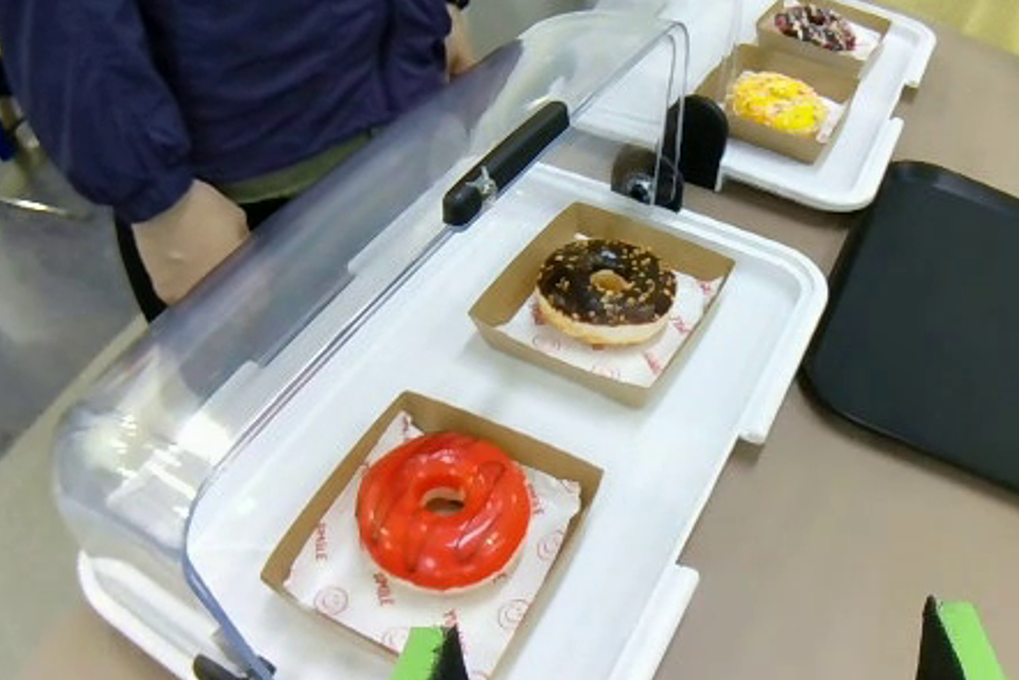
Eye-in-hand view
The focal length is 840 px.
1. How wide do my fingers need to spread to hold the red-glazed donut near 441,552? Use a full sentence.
The red-glazed donut near 441,552 measures 8.9cm across.
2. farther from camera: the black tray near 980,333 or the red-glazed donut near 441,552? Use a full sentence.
Of the black tray near 980,333 and the red-glazed donut near 441,552, the more distant from the viewpoint is the black tray.
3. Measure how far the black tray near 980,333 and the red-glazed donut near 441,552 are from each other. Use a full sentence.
A string stretched from the black tray near 980,333 to the red-glazed donut near 441,552 would measure 43.2cm.
